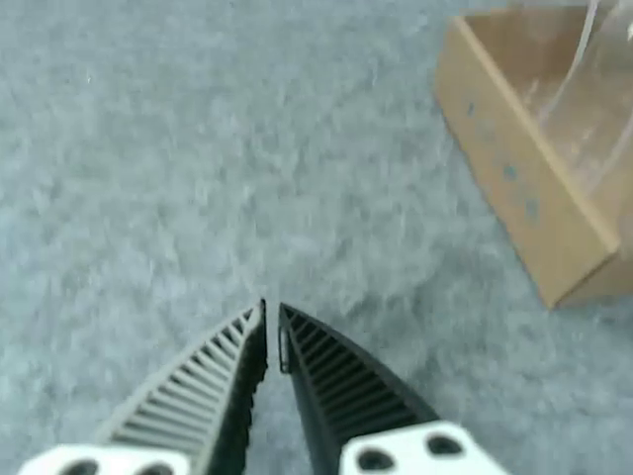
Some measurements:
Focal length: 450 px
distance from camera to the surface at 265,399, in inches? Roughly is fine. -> Approximately 6 inches.
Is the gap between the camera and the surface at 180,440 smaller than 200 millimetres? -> yes
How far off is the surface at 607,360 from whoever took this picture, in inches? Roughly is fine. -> Estimated at 7 inches.
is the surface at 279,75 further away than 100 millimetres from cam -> yes
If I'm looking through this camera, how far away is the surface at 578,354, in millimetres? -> Roughly 172 millimetres from the viewpoint.
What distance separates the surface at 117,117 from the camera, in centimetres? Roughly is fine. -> I'd estimate 22 centimetres.
